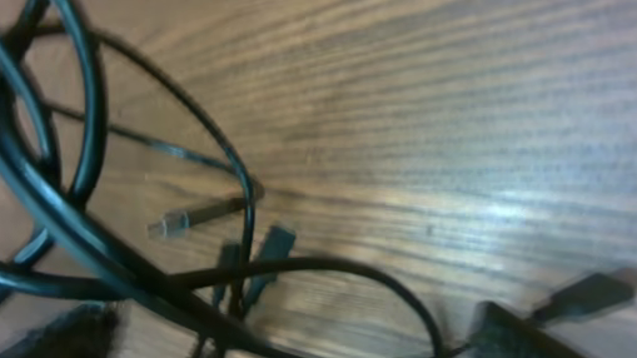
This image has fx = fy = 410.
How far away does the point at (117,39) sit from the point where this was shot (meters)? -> 0.343 m
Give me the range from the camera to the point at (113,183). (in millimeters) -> 316 mm
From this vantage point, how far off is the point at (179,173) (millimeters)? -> 285 mm
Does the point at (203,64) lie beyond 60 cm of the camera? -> No
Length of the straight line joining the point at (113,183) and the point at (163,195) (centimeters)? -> 5.9 cm
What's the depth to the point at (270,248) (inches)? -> 9.4 in
